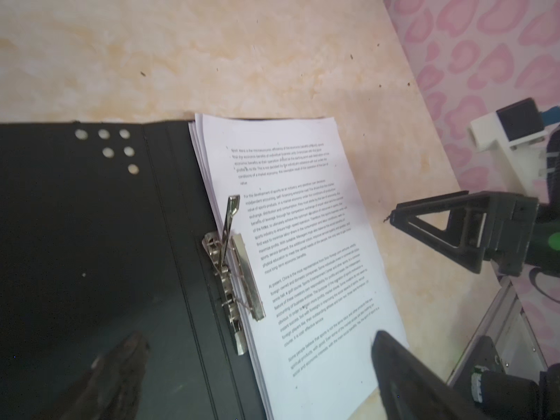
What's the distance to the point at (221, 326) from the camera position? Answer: around 7.7 in
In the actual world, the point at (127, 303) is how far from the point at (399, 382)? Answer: around 6.6 in
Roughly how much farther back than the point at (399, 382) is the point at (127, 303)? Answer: around 3.1 in
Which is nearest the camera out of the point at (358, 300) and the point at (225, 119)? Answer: the point at (225, 119)
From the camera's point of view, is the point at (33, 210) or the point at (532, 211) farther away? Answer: the point at (532, 211)
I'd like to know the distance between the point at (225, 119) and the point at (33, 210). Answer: around 6.5 in
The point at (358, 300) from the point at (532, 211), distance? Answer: around 6.7 in
